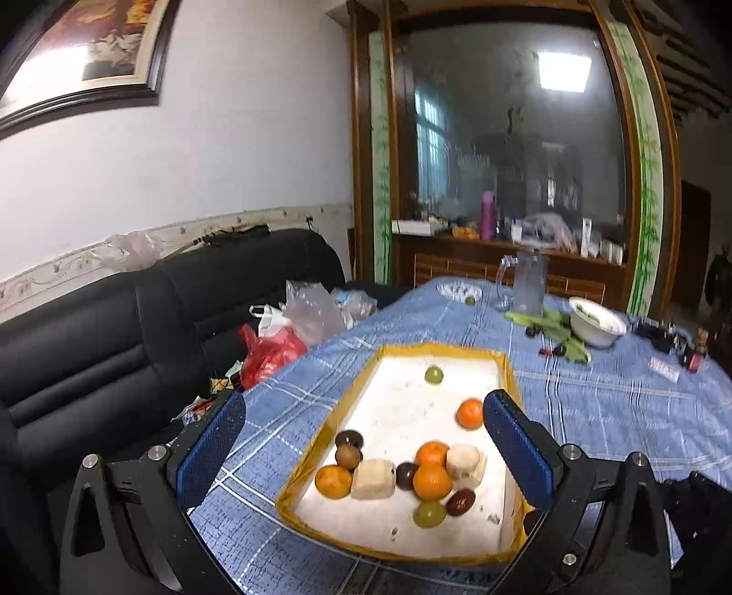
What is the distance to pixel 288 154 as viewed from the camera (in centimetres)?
133.0

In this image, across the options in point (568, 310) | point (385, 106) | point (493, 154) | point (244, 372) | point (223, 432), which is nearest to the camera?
point (223, 432)

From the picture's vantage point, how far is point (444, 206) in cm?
144.4

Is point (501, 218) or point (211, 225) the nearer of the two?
point (211, 225)

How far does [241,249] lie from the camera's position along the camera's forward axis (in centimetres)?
107.8

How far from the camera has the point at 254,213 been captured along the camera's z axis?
1264mm

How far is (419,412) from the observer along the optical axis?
321 millimetres

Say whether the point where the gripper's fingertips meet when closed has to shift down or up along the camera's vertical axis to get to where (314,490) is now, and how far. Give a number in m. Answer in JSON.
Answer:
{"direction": "down", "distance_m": 0.131}

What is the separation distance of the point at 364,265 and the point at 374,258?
0.090 m

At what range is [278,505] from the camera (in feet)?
0.542

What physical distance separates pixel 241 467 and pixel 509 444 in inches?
9.60

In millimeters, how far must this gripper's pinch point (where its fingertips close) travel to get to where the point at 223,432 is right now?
69

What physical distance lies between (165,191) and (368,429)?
3.844ft

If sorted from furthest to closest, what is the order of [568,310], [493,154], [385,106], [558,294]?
[385,106] > [493,154] > [558,294] > [568,310]

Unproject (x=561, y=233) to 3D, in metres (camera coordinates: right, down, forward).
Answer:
(0.866, -0.328, 0.987)

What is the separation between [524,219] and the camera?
1168mm

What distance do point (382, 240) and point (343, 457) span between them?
5.155ft

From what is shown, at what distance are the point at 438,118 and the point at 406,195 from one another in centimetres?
49.5

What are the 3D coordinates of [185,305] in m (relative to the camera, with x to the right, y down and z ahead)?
(-0.611, -0.011, 0.818)

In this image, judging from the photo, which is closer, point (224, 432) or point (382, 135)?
point (224, 432)

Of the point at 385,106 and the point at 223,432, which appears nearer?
the point at 223,432

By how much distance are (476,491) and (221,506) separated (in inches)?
9.04

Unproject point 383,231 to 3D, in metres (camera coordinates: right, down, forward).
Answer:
(0.115, -0.465, 1.661)

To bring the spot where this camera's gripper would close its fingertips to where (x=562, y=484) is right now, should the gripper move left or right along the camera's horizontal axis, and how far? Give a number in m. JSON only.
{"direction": "right", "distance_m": 0.053}

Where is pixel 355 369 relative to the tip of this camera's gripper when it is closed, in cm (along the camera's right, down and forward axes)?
(-1.3, 5.4, 27.3)

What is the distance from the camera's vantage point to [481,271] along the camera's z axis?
1.233 m

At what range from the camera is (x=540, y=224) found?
1096 millimetres
